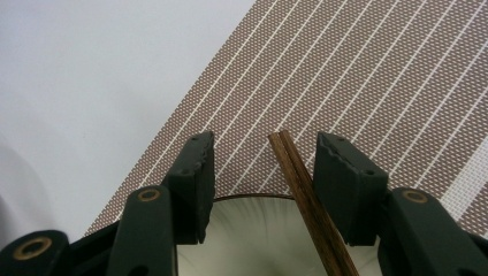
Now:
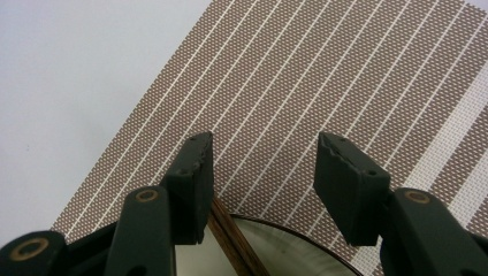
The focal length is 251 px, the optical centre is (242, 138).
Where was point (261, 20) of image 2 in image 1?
[274, 27]
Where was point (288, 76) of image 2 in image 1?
[301, 78]
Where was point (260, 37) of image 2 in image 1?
[273, 43]
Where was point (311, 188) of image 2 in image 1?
hidden
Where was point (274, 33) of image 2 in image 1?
[286, 39]
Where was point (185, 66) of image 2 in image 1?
[202, 70]
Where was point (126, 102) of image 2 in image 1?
[146, 106]
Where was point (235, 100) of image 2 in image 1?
[248, 101]
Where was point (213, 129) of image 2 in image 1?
[227, 130]
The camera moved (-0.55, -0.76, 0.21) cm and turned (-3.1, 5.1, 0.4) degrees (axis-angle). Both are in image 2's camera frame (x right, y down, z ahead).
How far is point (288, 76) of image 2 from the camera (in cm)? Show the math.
Same point in image 1: (301, 78)
Lens distortion: small
With the camera's turn undone = (301, 78) rotated by (3.1, -5.1, -0.4) degrees = (278, 64)
Shift in y = 64 - 76 = -12 px
Pixels from centre = 64 - 138 = -74 px
Depth = (focal length * move down - pixels from centre * move ahead) / shift = (251 * (-0.76) - (-74) * 0.21) / (-12) = (-190.76 - (-15.54)) / (-12) = -175.22 / (-12) = 14.6 cm
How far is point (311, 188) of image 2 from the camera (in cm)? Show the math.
Same point in image 1: hidden, so can't triangulate
Estimated depth: about 13.6 cm
